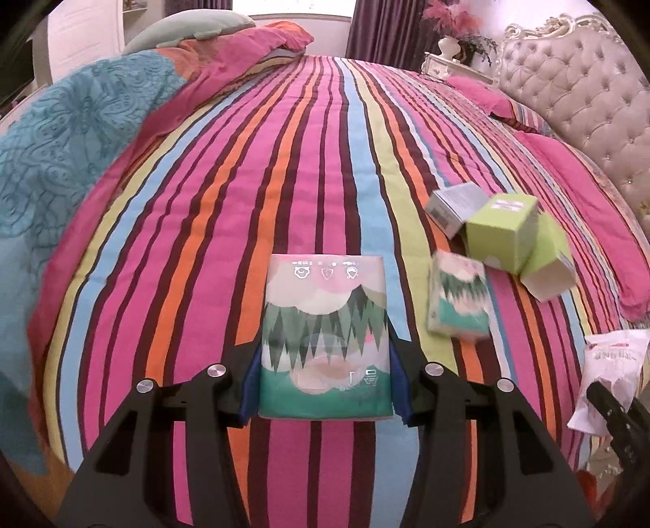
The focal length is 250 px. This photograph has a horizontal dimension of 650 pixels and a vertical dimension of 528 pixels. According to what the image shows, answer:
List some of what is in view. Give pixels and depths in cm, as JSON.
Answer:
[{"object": "tissue pack", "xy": [325, 337], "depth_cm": 9.2}]

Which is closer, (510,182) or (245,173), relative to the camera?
(245,173)

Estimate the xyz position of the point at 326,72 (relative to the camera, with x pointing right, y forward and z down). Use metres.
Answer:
(0.006, 0.667, -0.657)

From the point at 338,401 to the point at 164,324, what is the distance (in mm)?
152

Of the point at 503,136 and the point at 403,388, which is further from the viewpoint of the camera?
the point at 503,136

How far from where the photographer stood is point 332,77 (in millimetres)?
609

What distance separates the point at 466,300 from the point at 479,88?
120.7cm

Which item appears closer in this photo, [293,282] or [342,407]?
[342,407]

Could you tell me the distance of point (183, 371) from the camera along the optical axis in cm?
14.4

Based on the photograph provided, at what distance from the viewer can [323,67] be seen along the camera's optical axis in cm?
73.8

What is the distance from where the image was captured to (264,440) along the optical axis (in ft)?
0.415

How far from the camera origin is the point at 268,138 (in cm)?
32.3

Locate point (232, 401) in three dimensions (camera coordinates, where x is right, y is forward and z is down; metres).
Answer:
(-0.028, 0.064, 0.041)

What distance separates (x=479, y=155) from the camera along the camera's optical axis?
392 millimetres

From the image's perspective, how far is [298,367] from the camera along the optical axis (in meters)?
0.086

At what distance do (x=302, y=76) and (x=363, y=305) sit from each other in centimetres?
76.8

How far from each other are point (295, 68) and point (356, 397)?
3.102 feet

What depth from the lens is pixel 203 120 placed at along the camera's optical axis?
0.362 metres
